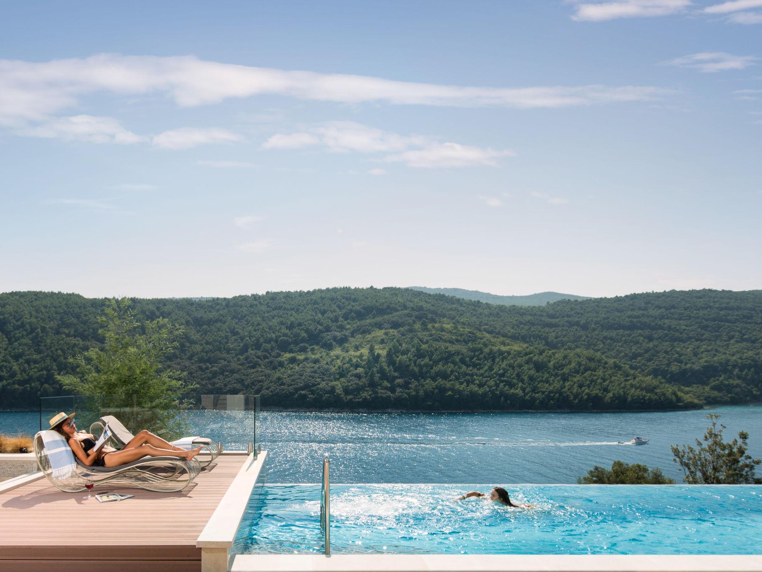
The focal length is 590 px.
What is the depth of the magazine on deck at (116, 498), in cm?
556.2
